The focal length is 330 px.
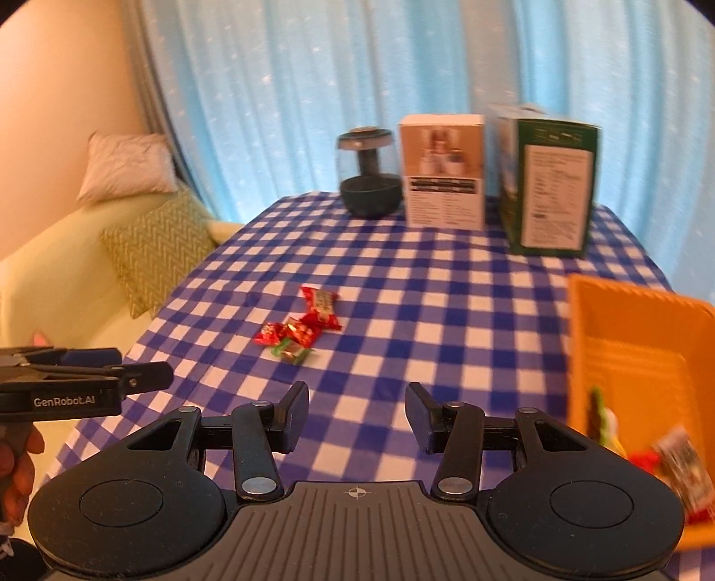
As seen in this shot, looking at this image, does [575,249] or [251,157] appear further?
[251,157]

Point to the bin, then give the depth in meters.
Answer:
(633, 358), 0.272 meters

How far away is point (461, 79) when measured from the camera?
64.5 centimetres

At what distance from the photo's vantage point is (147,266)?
1053mm

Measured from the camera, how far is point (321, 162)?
3.207 ft

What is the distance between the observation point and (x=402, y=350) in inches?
13.88

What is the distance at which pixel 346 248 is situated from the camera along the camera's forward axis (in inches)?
21.28

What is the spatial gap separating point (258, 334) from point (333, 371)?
0.106 m

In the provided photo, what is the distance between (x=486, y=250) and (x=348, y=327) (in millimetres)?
247

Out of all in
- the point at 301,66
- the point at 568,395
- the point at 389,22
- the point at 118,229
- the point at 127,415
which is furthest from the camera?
the point at 118,229

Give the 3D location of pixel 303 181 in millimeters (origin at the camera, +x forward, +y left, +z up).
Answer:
(1058, 176, 427)

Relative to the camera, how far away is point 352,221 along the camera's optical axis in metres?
0.625

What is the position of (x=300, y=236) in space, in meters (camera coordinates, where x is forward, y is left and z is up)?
(0.599, 0.100, 0.132)

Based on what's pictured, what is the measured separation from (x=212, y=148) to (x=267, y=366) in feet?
4.007

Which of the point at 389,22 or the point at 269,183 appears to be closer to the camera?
the point at 389,22

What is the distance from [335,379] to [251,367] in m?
0.102

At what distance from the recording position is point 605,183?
54.7 centimetres

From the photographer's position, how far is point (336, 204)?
711 millimetres
